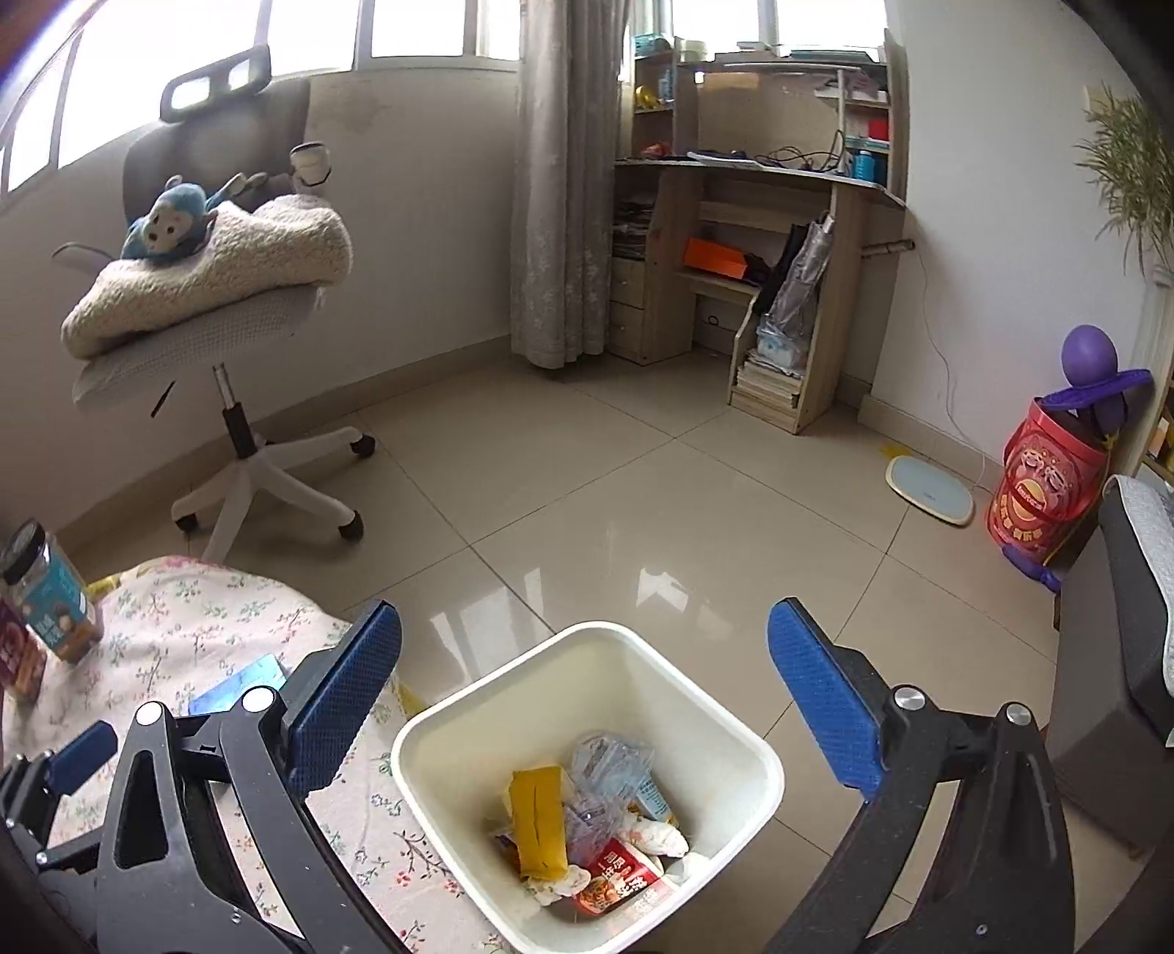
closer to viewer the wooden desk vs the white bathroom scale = the white bathroom scale
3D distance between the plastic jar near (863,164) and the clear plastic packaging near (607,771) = 58.0 in
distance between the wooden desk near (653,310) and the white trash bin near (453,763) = 56.6 in
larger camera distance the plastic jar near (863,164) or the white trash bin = the plastic jar
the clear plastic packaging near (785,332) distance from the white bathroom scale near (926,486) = 22.1 in
